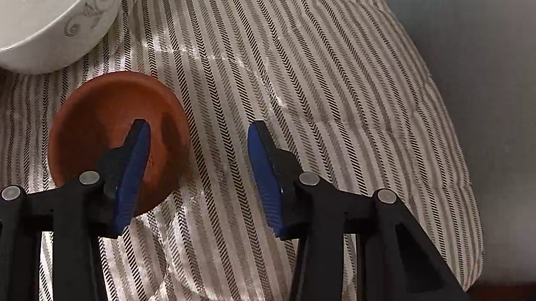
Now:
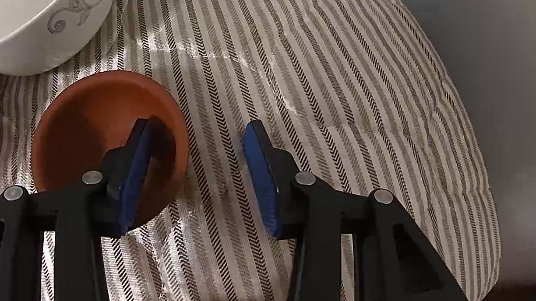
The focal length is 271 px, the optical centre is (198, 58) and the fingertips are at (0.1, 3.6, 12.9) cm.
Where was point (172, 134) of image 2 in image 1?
[175, 128]
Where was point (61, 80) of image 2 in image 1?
[72, 78]
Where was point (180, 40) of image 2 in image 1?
[183, 43]
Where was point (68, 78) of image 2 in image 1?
[78, 77]
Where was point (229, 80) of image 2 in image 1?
[227, 80]
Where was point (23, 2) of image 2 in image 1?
[33, 4]
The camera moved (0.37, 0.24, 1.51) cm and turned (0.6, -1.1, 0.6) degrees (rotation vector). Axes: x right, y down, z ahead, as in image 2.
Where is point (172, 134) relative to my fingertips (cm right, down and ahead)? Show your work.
In image 1: (175, 128)
Lens distortion: small
Corrected for the turn = (175, 128) rotated by (-0.6, 1.1, -0.6) degrees = (181, 131)
Disparity in x = 181 − 172 = 9 px, too small to triangulate
Depth by eye ≈ 10.4 cm
Right of the camera = (x − centre x) × depth / focal length = (172 − 198) × 10.4 / 271 = -1.0 cm
Down from the camera = (y − centre y) × depth / focal length = (134 − 58) × 10.4 / 271 = 2.9 cm
Offset = (right, down, depth) − fingertips = (-1.0, 2.9, 10.4) − (0.1, 3.6, 12.9) = (-1.1, -0.7, -2.5) cm
Between the fingers? maybe
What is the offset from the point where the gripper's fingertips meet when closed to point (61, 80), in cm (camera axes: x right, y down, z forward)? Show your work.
In image 1: (72, 78)
Lens distortion: too large to triangulate
Depth by eye ≈ 15.5 cm
Right of the camera ≈ -8.6 cm
Down from the camera ≈ 1.4 cm
Offset = (right, down, depth) − fingertips = (-8.6, 1.4, 15.5) − (0.1, 3.6, 12.9) = (-8.7, -2.2, 2.6) cm
Between the fingers? no
